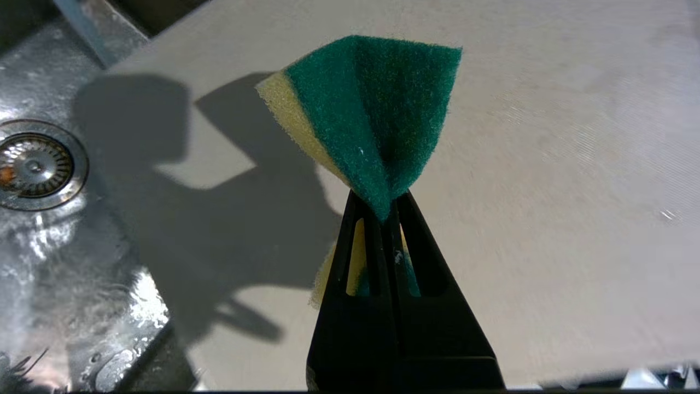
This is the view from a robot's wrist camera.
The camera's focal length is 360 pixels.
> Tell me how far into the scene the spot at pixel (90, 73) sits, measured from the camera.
Somewhere near 45.7 cm.
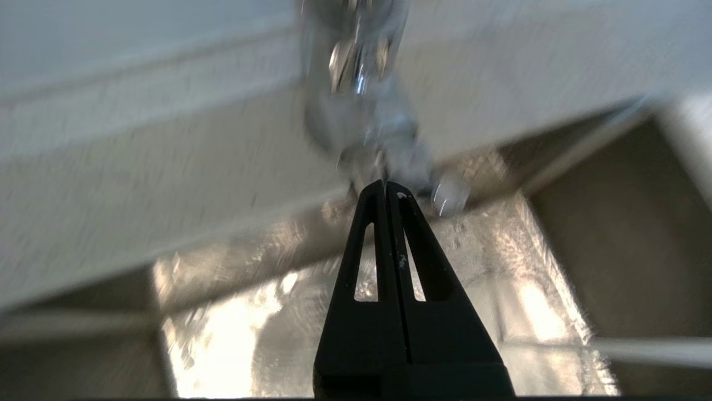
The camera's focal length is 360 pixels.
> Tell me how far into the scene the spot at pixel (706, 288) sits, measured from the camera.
Somewhere near 25.7 cm.
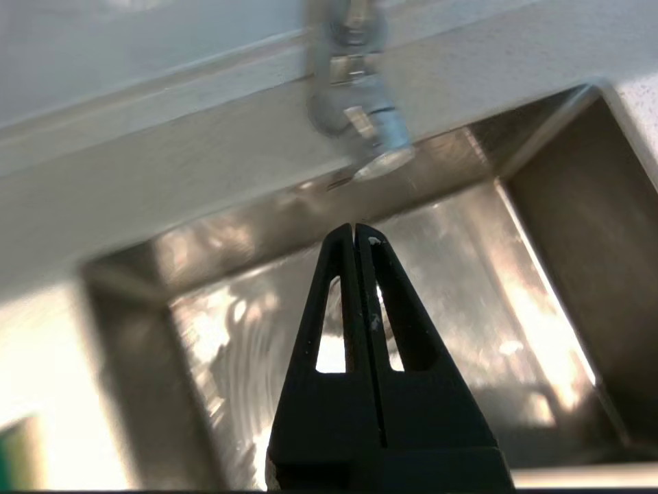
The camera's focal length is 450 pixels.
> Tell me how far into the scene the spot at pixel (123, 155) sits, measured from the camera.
Somewhere near 36.1 cm.
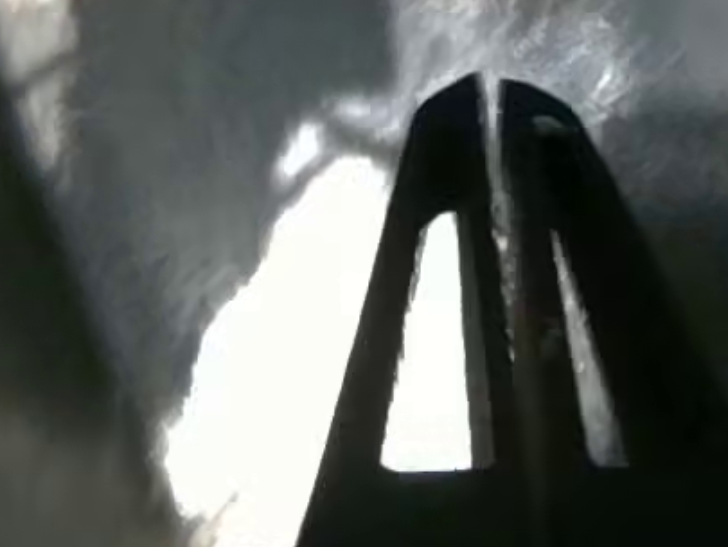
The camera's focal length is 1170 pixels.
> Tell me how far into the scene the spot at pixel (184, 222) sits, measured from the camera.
Somewhere near 45.7 cm.
